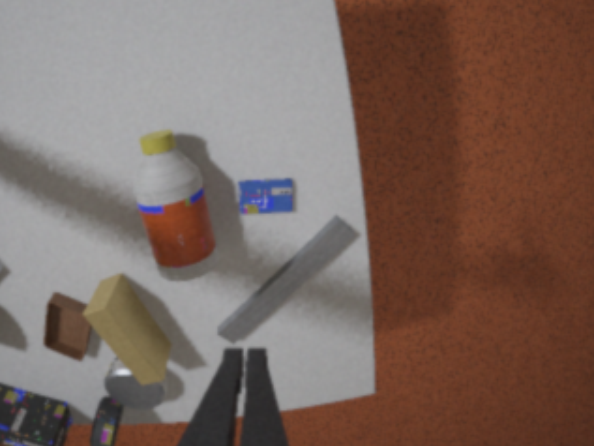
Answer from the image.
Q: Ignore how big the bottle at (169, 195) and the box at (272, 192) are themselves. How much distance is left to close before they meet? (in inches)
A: 1.2
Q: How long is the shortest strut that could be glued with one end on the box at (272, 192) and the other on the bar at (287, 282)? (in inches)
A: 1.5
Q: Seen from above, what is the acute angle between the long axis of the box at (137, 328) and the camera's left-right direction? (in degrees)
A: 70
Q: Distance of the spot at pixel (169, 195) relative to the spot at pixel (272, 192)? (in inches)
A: 4.1
